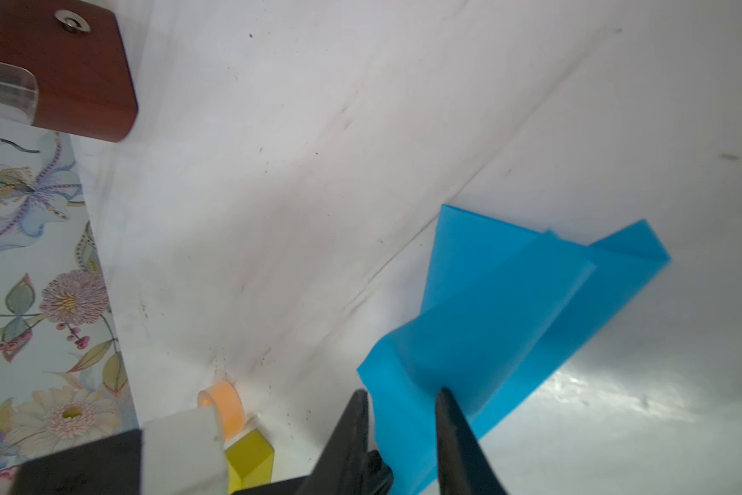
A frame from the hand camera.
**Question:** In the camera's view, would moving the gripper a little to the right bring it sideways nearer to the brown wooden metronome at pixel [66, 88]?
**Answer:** No.

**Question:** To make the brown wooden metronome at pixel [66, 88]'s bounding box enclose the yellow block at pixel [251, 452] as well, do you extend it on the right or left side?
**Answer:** Right.

